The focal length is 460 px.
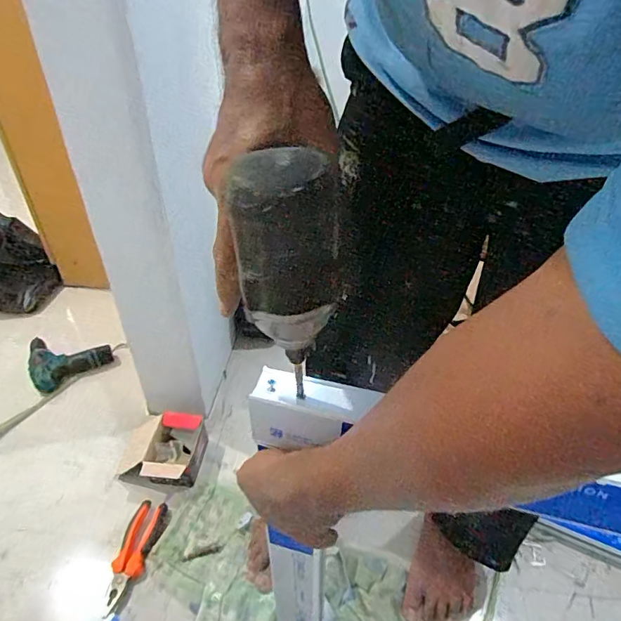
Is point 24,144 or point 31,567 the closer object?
point 31,567

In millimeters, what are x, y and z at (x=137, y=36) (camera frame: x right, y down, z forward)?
(-233, -369, 616)

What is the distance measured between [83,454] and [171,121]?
2.394 ft

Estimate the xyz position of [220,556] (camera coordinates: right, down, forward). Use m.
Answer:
(-0.161, 0.443, 0.823)

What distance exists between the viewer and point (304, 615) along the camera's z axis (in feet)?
1.995

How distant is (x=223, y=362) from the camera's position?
3.825 ft

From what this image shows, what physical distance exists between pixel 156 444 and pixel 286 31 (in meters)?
0.841

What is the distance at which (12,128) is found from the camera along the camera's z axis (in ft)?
3.853

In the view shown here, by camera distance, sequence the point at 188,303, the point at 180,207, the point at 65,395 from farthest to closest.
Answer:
the point at 65,395 > the point at 188,303 > the point at 180,207

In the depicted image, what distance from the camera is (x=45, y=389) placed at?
3.663 feet

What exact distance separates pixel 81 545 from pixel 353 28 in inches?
36.97

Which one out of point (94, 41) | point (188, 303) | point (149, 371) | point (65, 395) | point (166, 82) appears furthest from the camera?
point (65, 395)

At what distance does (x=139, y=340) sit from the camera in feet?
3.132

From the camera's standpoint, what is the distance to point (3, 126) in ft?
3.788

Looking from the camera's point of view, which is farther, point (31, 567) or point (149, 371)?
point (149, 371)

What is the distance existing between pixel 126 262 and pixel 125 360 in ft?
1.504

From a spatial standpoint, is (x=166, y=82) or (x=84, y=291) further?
(x=84, y=291)

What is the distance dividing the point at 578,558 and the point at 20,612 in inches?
38.40

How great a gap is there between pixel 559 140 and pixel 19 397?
1.446m

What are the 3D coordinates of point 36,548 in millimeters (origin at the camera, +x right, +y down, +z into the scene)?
(-504, 438, 843)

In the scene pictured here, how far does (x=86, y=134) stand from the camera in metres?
0.682

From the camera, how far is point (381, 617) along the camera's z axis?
739 millimetres

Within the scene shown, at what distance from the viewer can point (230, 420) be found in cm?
106.9
